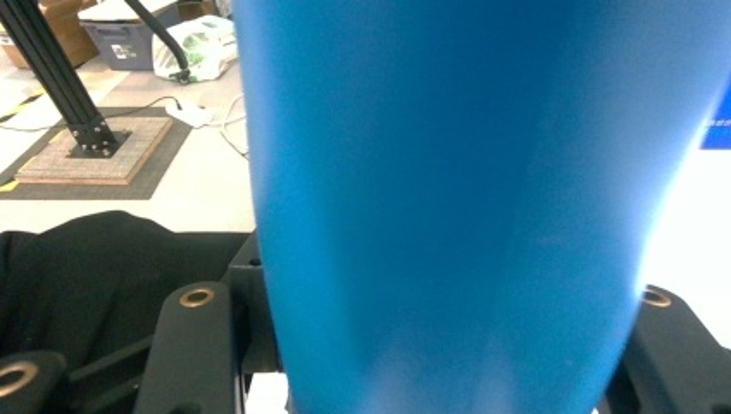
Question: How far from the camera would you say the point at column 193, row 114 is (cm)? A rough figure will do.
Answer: 216

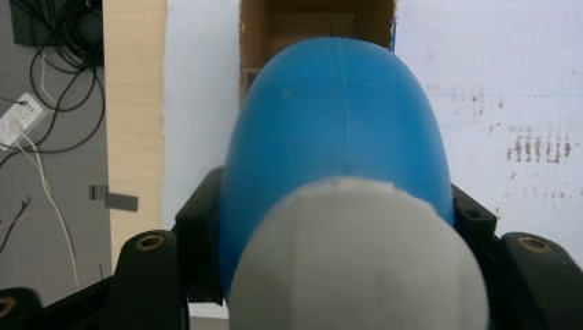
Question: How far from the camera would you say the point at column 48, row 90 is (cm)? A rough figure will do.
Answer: 98

